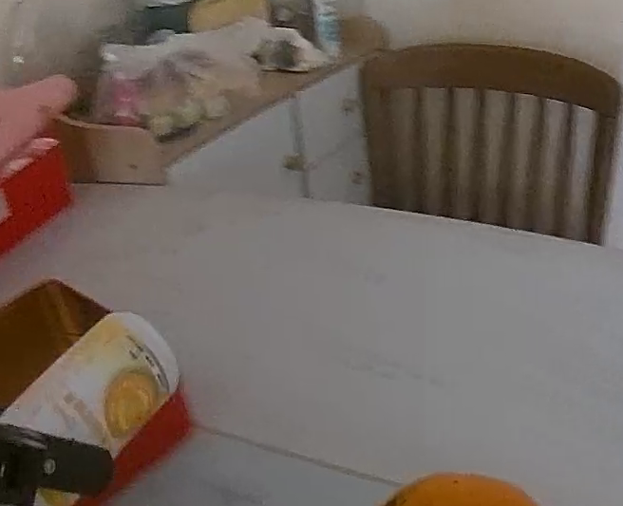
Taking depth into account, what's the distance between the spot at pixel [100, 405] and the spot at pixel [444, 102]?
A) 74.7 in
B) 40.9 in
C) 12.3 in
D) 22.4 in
B
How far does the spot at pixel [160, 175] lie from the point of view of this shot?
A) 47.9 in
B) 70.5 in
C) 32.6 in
C
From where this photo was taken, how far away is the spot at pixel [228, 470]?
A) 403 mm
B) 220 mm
A
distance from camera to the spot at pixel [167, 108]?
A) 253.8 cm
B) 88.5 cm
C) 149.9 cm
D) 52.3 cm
B
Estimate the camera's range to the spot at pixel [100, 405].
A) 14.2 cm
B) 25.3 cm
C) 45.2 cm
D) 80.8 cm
B
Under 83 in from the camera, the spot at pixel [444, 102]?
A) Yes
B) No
A
